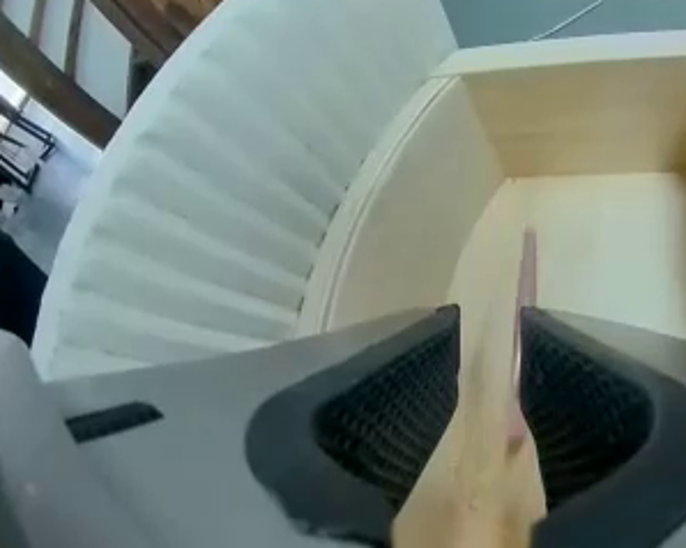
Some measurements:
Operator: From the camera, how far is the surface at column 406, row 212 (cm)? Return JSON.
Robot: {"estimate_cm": 15.0}
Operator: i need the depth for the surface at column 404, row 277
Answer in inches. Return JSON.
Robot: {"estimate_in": 6.5}
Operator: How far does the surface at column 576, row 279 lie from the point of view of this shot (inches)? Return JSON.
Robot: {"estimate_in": 6.7}
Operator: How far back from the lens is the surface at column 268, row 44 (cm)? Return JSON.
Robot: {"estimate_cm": 9.1}
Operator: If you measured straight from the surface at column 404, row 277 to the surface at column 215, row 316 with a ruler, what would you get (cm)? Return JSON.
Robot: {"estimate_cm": 8.5}
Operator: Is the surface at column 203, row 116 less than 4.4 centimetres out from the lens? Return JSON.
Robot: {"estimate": false}
